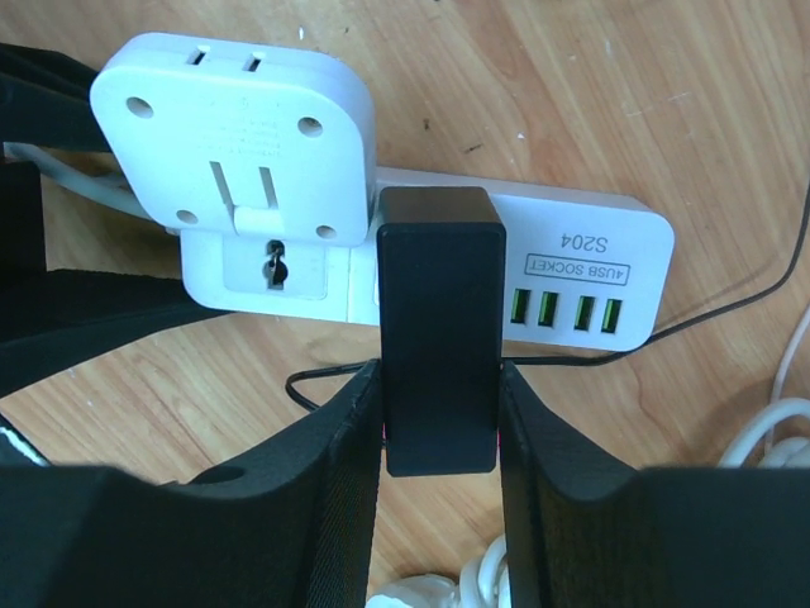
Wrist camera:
**Question:** If the image were mirrored left to right before planning, on which side, right or left, would the plug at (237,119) appear?
**Answer:** right

**Question:** With y measured upward from the image's bottom edge, which of the plug or the white power strip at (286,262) comes first when sorting by y ascending?
**Answer:** the white power strip

**Question:** Which side of the plug would you tap to send it away from the middle of the picture, right or left?
**Answer:** right

